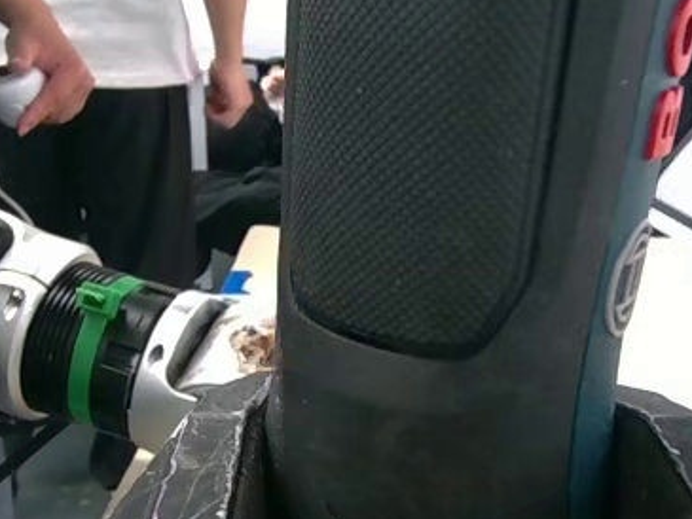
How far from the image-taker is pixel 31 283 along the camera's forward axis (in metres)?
0.251

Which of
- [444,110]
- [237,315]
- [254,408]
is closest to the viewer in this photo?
[444,110]

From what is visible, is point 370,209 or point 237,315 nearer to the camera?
point 370,209

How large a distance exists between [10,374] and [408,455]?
21.7cm

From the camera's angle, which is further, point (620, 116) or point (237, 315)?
point (237, 315)

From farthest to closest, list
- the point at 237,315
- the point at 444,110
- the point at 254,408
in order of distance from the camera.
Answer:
the point at 237,315, the point at 254,408, the point at 444,110

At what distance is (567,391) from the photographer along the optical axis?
0.065 meters

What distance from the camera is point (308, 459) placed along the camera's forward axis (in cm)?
7.1

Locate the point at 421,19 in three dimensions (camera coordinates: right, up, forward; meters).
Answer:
(0.006, 0.018, 0.058)

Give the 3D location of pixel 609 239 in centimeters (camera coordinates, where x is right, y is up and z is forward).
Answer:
(2.2, 0.2, 6.2)

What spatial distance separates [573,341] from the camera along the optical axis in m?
0.064

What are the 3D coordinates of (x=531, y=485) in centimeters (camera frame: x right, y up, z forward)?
(1.7, -2.1, 6.7)

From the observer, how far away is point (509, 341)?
0.062 m

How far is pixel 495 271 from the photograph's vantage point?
0.198ft

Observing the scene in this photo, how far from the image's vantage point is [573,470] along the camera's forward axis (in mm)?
69

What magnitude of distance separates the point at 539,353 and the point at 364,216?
19mm

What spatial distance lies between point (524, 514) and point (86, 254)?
0.785ft

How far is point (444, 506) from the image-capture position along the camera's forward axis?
0.219 feet

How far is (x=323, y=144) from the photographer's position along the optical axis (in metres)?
0.064
